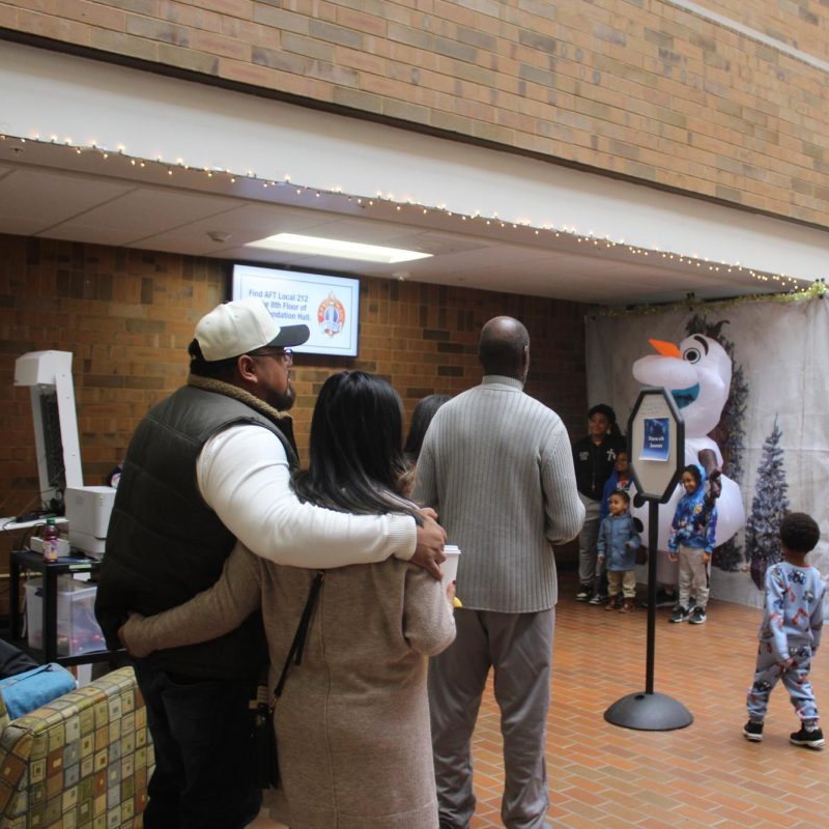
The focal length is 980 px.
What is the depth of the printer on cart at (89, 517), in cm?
444.5
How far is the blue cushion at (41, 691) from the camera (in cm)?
310.0
